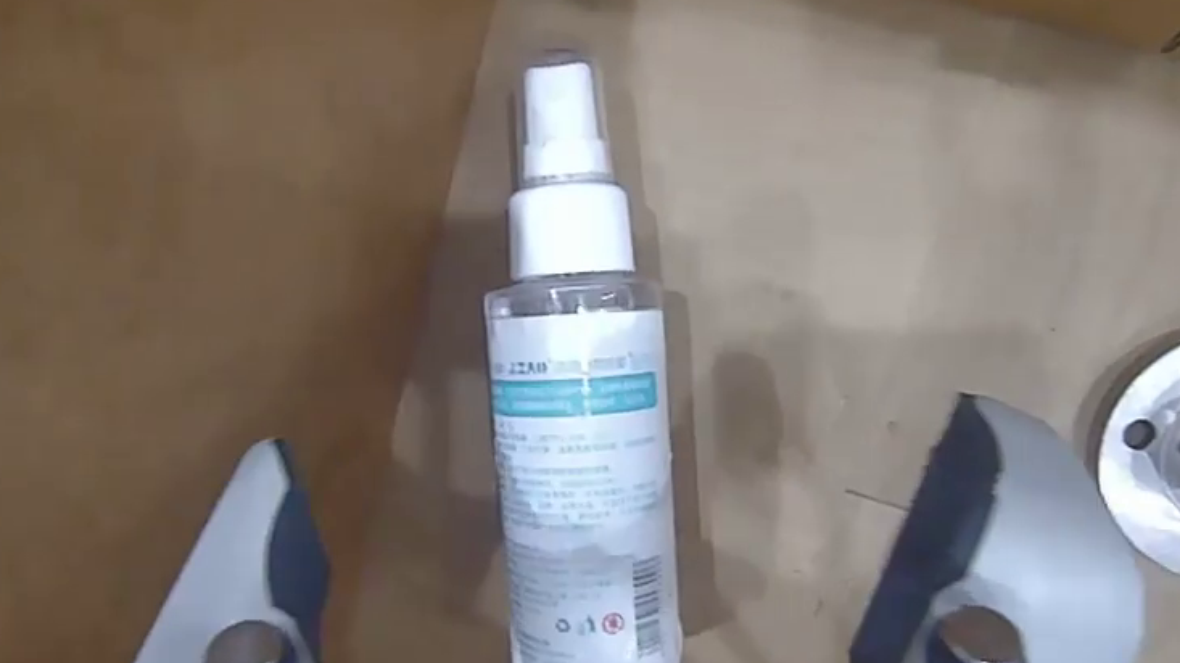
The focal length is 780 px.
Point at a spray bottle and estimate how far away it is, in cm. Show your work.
Pixel: (577, 332)
Endpoints: (492, 394), (665, 383)
Size in pixels = √((665 − 492)² + (394 − 383)²) = 173 px
Real size ≈ 3.6 cm
Depth = focal length × real size / size in pixels = 780 × 3.6 / 173 = 16.2 cm
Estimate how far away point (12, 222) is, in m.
0.088
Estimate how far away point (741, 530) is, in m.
0.187
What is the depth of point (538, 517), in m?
0.158
